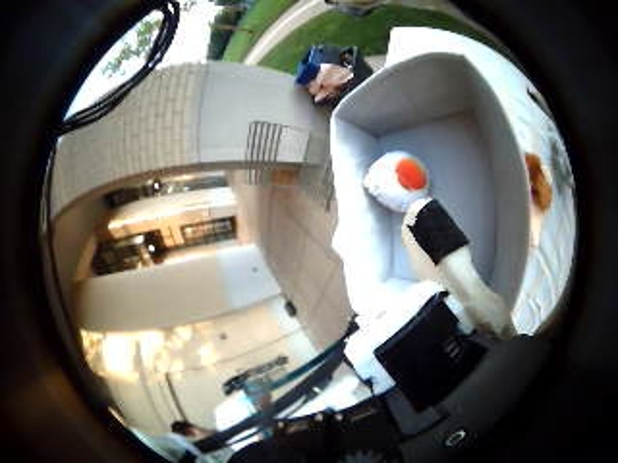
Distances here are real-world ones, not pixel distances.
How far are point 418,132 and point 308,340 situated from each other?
353.1cm

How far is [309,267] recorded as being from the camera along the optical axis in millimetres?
2136

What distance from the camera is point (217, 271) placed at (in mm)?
3370

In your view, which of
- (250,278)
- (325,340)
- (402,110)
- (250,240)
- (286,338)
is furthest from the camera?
(250,240)

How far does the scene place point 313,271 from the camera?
2.06 m

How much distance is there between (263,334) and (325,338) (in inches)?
51.30

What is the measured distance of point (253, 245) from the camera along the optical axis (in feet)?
14.52

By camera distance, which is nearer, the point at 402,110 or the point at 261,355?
the point at 402,110

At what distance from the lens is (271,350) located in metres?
2.31

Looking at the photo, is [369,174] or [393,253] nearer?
[369,174]

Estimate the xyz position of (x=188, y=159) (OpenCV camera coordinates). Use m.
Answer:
(-0.881, -0.507, 0.823)

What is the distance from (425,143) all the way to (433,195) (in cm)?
10.2

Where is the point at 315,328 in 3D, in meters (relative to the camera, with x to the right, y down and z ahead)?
(0.137, 1.838, 2.349)

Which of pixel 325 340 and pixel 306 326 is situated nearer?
pixel 325 340

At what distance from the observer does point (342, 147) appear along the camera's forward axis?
0.720 feet

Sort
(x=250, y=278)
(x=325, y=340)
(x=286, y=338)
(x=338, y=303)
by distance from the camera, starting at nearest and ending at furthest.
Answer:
(x=338, y=303) < (x=325, y=340) < (x=286, y=338) < (x=250, y=278)

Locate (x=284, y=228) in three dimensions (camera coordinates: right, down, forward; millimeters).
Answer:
(-411, 11, 2580)

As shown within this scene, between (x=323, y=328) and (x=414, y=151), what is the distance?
8.691ft

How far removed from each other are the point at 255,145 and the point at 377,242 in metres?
1.14

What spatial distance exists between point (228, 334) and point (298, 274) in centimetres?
197.7

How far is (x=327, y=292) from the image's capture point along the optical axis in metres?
1.89

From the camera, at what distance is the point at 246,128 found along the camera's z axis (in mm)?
946

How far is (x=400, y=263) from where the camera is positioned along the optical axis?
0.953 ft
